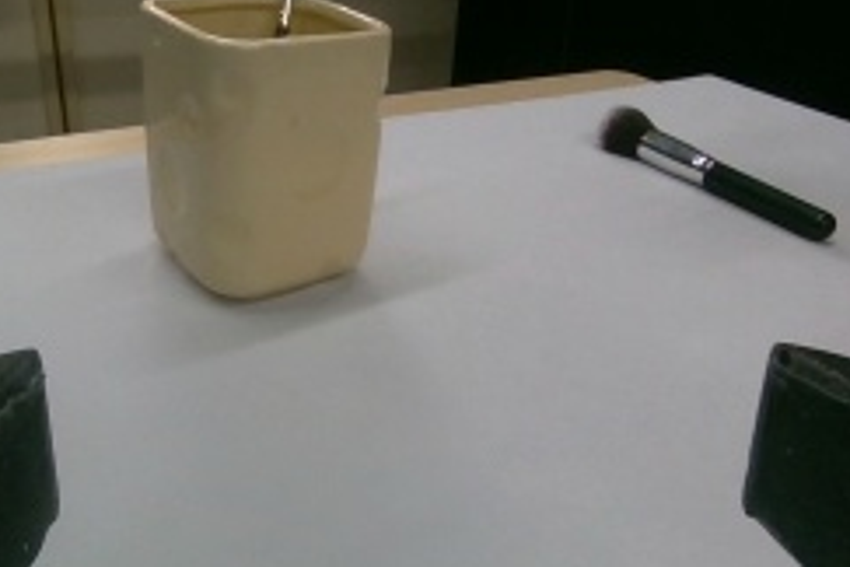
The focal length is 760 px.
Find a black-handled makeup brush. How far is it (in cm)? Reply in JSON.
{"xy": [638, 141], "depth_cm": 49.6}
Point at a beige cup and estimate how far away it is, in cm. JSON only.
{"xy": [260, 99], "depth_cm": 26.9}
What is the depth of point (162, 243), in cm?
34.8
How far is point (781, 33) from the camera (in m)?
1.110
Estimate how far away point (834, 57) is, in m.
1.049
